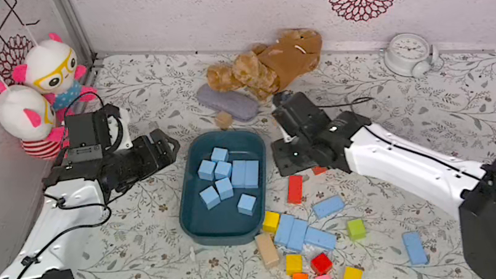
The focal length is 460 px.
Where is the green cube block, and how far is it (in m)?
(357, 230), 0.900 m
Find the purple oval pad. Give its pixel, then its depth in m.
(244, 106), 1.091 m
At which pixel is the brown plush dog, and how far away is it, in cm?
(263, 70), 106.3 cm
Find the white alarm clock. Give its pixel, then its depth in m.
(407, 55), 1.188 m
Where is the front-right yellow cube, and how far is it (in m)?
(352, 276), 0.849 m
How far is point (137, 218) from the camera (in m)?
0.94
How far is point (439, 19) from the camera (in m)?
1.22
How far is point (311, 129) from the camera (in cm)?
70.4
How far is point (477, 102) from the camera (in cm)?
114.0
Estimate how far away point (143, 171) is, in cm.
78.6
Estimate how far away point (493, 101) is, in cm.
114.0
